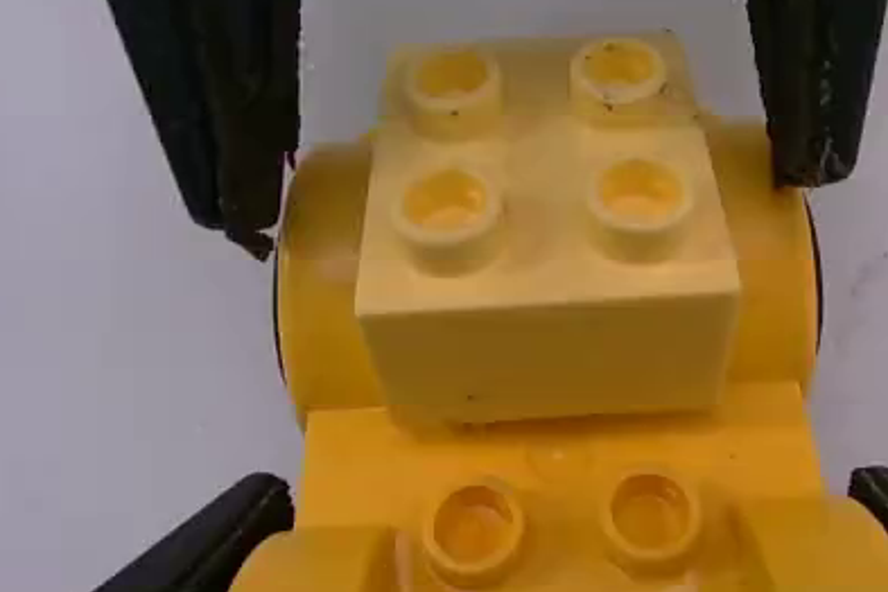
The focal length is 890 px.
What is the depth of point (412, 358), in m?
0.079
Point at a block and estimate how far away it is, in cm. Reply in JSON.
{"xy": [550, 265], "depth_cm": 7.8}
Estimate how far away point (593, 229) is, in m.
0.078
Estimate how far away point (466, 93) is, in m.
0.088
